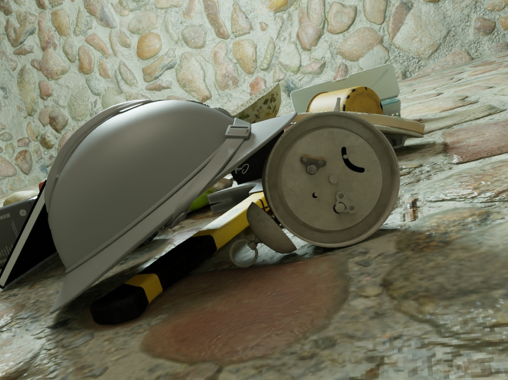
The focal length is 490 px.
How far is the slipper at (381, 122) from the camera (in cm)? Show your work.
Opposite edges: (306, 113), (420, 137)
Physical size parallel to the image plane ≈ 17.9 cm
Apparent size = √((420 − 306)² + (137 − 113)²) = 116 px
Distance = focal length × physical size ÷ apparent size = 490 × 17.9 ÷ 116 = 75.6 cm
